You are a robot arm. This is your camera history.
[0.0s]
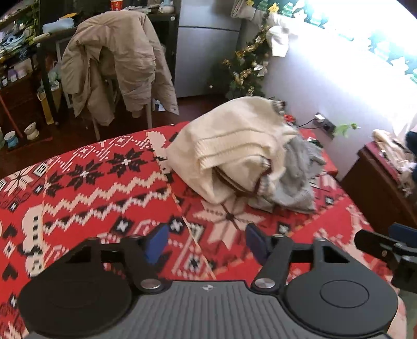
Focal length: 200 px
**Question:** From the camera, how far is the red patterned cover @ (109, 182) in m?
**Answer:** 0.277 meters

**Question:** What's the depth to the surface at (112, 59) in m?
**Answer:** 0.681 meters

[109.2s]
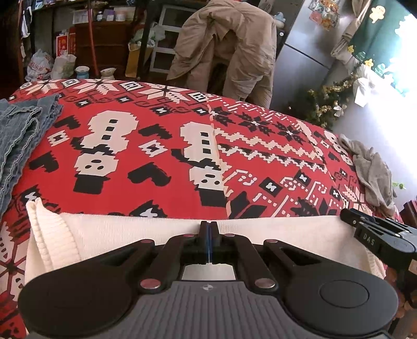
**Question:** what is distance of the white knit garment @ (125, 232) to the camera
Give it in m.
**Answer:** 0.139 meters

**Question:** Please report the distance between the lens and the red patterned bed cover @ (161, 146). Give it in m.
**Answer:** 0.230 meters

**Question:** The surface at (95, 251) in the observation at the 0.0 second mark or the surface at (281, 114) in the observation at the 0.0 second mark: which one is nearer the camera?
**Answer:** the surface at (95, 251) in the observation at the 0.0 second mark

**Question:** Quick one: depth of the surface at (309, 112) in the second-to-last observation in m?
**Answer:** 1.021 meters

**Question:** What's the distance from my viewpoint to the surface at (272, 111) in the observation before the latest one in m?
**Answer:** 0.316 meters

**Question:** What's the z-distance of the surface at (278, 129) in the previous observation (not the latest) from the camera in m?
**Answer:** 0.308 meters

